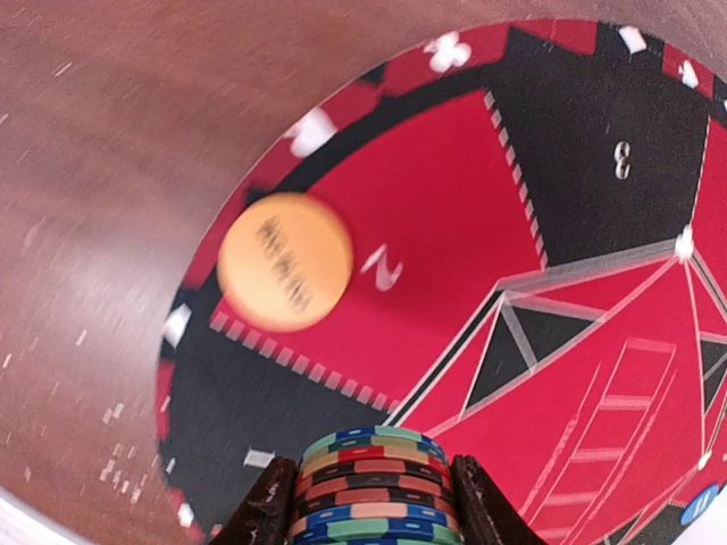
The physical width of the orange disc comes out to 0.049 meters.
